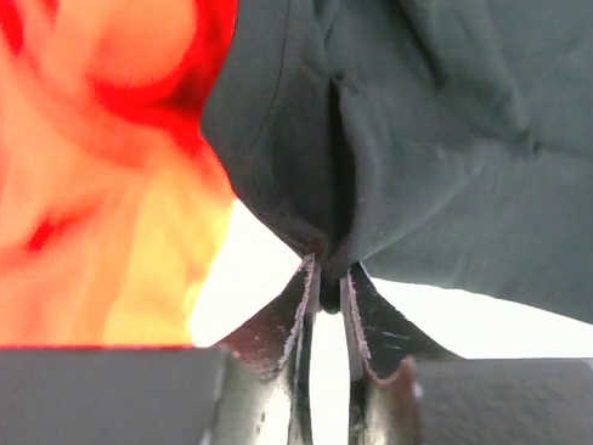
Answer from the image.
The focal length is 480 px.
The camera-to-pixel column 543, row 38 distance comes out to 28.9 centimetres.
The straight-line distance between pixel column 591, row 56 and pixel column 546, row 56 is 3.6 centimetres.
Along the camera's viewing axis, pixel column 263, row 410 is 4.8 centimetres out.
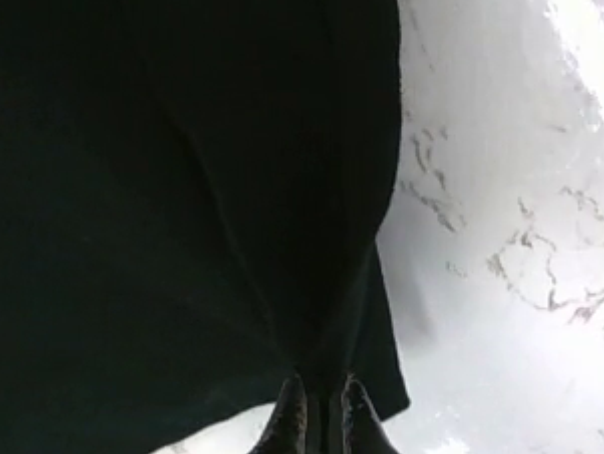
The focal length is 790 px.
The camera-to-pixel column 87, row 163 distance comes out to 16.6 centimetres.
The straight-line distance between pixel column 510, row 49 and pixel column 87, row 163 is 8.8 centimetres.
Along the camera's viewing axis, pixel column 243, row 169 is 16.0 centimetres out.
